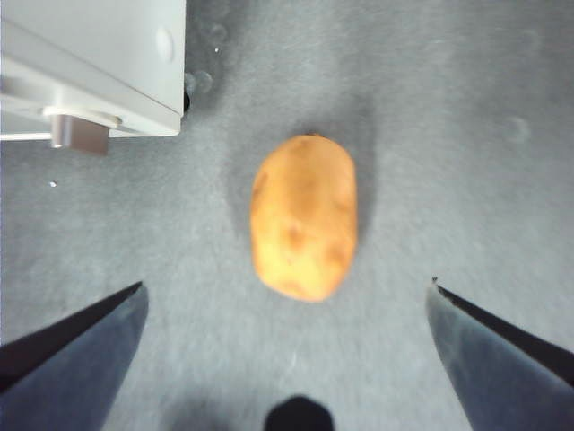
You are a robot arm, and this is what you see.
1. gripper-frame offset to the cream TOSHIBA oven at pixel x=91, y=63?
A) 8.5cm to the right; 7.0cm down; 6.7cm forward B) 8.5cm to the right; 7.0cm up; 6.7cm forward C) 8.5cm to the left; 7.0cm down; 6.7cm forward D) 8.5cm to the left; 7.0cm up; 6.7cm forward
D) 8.5cm to the left; 7.0cm up; 6.7cm forward
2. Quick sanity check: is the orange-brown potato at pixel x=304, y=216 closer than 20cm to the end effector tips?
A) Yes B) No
A) Yes
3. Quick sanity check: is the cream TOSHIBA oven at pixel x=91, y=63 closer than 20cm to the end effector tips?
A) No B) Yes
B) Yes
